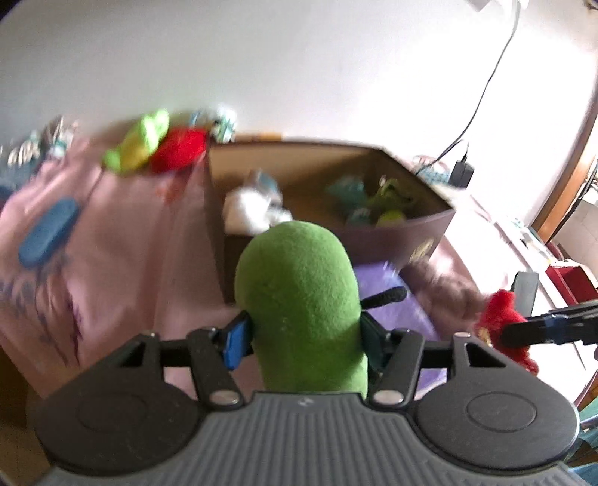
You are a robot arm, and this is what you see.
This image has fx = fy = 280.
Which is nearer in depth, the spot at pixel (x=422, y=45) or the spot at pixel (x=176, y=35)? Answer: the spot at pixel (x=176, y=35)
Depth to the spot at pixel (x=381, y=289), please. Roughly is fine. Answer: 28 cm
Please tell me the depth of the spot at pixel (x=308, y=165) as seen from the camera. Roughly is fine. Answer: 45 cm
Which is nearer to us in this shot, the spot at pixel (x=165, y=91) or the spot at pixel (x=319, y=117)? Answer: the spot at pixel (x=165, y=91)
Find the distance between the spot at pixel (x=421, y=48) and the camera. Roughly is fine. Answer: 56 cm
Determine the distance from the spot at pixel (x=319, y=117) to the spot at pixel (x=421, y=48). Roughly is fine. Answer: 36 cm
